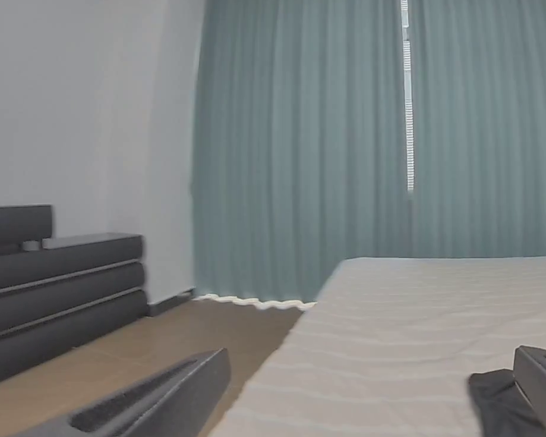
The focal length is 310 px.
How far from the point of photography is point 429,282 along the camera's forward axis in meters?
1.118

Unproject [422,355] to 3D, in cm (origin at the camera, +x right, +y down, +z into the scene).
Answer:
(30.1, 30.0, 57.5)

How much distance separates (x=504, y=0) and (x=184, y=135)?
2.615m

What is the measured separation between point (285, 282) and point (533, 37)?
8.377 ft

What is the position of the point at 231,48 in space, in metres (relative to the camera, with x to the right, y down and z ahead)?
(-0.390, -1.330, 2.324)

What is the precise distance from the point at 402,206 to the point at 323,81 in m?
1.047

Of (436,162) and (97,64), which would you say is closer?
(436,162)

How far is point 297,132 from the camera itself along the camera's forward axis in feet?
7.067

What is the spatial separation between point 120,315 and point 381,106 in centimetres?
214.6

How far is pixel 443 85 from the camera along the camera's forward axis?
171.9 cm

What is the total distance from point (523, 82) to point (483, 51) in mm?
354

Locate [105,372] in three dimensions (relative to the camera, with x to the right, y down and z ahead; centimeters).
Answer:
(-80.9, 69.5, 134.5)

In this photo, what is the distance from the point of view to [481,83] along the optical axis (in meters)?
1.610

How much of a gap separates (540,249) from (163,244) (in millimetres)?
2626

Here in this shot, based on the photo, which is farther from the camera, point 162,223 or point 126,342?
point 162,223

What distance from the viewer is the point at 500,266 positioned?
122.5cm

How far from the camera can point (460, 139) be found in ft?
5.606

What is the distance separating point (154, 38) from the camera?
203.9cm

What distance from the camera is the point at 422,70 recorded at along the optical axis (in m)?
1.766

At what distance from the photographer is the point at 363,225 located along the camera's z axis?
2013 mm

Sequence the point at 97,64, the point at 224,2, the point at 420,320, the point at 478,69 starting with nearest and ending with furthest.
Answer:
the point at 420,320, the point at 478,69, the point at 97,64, the point at 224,2

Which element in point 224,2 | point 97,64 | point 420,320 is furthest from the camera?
point 224,2

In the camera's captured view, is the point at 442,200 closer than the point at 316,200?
Yes
